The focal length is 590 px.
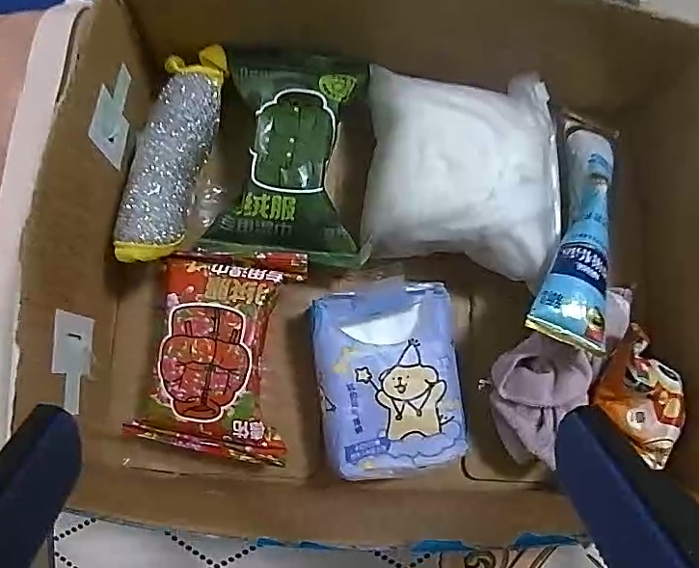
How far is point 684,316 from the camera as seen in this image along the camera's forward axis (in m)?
0.307

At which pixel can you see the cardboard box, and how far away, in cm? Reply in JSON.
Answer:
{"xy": [678, 172], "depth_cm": 31.6}

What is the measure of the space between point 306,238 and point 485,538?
17.0 centimetres

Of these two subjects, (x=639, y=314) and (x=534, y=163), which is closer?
(x=534, y=163)

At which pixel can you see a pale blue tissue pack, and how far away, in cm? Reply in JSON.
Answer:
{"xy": [389, 379], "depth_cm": 29.1}

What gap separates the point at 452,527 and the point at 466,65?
0.247 m

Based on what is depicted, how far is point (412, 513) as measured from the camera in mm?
250

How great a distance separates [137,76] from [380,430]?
23.5 centimetres

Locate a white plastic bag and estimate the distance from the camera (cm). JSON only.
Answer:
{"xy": [456, 172], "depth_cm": 28.9}

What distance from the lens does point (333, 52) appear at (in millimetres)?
319

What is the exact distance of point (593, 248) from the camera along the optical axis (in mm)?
286

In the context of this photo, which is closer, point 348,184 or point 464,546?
point 464,546

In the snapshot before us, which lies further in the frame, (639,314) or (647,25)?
(639,314)

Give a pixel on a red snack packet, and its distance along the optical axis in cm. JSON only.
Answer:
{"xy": [210, 355], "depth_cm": 28.0}

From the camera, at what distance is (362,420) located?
0.284 metres

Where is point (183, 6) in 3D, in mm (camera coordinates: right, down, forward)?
(-86, -145, 279)

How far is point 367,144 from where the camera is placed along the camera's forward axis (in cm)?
34.0

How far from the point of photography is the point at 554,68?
31.9 cm

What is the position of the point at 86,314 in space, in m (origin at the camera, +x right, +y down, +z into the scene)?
(-0.130, 0.017, 0.274)

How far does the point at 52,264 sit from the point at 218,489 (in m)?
0.132

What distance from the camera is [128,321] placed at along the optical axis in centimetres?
31.4

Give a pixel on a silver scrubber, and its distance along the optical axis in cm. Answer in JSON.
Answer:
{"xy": [172, 167], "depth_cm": 28.6}

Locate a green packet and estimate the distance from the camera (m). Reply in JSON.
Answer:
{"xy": [297, 162], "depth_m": 0.291}
